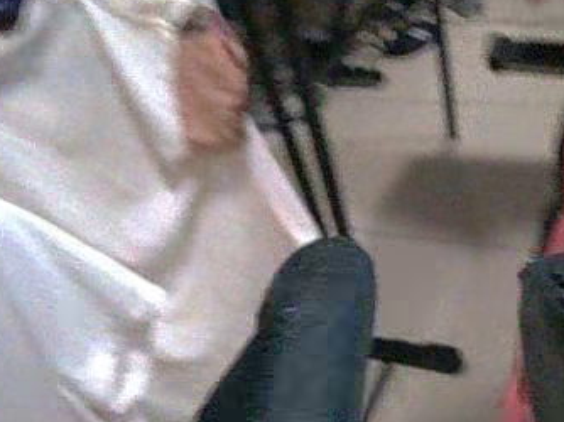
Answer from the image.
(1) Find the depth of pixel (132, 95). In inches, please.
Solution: 25.9
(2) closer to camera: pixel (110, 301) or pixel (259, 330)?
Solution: pixel (259, 330)
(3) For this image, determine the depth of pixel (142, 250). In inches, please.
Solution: 28.7
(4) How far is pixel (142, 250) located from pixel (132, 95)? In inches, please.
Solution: 6.4
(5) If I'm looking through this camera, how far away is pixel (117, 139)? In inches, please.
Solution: 26.9
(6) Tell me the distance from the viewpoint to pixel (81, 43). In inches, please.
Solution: 24.9
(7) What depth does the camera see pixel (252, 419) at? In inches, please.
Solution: 2.5
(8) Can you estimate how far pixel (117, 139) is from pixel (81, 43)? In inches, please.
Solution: 3.7
